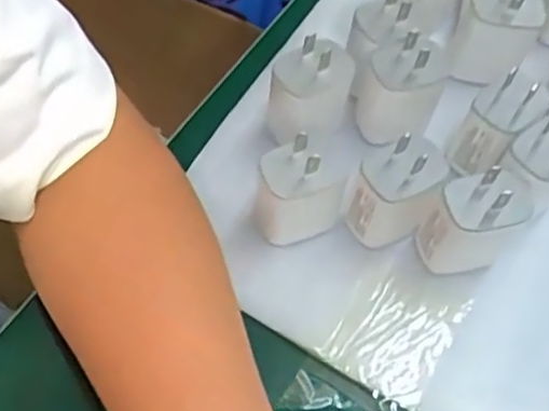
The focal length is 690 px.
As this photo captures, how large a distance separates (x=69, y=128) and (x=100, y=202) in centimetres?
3.2

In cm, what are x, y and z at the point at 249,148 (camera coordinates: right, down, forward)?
(-1.4, -3.1, 38.0)

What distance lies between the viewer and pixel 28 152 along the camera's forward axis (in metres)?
0.273

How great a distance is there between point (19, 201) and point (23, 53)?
64mm

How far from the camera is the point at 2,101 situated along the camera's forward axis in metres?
0.256

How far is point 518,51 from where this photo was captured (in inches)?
15.63

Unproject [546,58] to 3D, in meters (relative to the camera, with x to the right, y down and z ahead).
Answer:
(0.174, -0.093, 0.453)

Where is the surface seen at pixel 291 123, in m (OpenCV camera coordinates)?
(0.009, -0.042, 0.367)

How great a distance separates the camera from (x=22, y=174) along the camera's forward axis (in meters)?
0.278

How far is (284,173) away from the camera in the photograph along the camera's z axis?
1.050 ft

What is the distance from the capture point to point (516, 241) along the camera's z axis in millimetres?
413

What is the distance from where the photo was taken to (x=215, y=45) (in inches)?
32.84

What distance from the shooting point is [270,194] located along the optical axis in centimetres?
31.9

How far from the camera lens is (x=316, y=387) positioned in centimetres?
32.2
